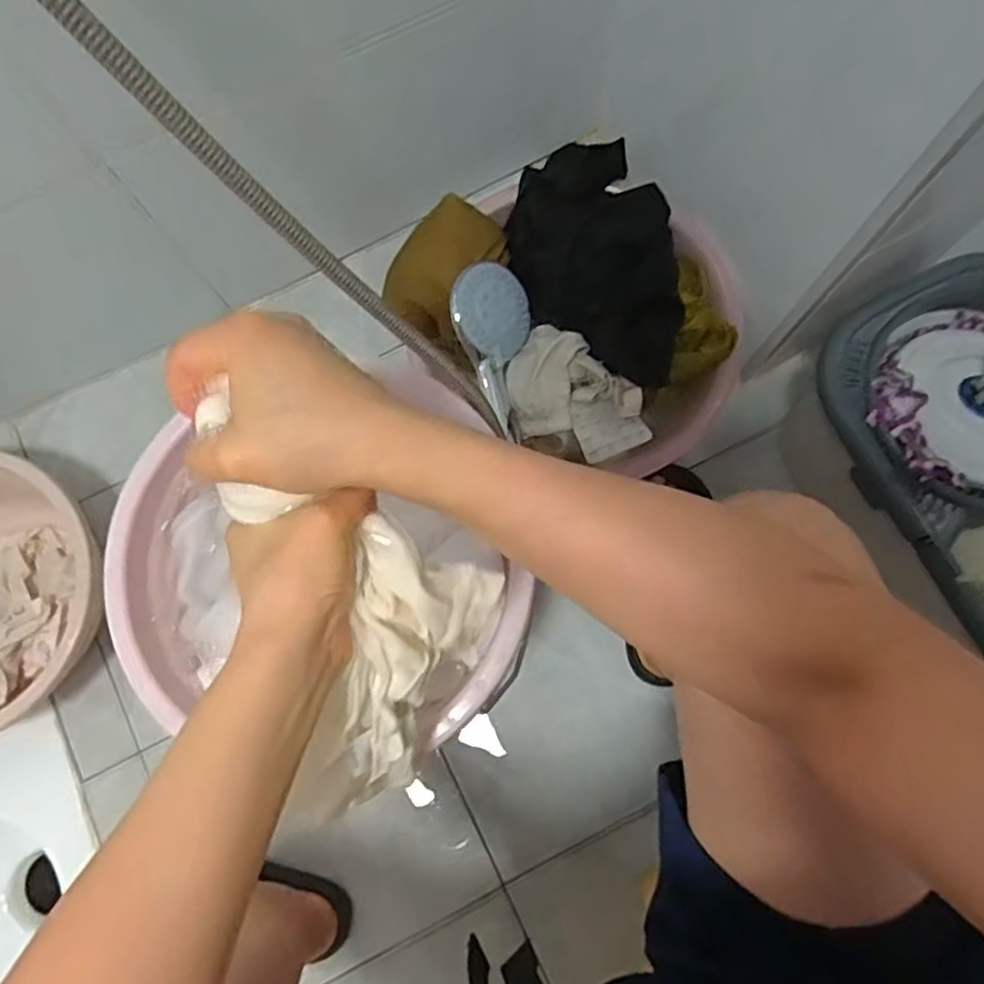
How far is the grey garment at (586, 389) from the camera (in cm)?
70.7
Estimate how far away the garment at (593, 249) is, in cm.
72.5
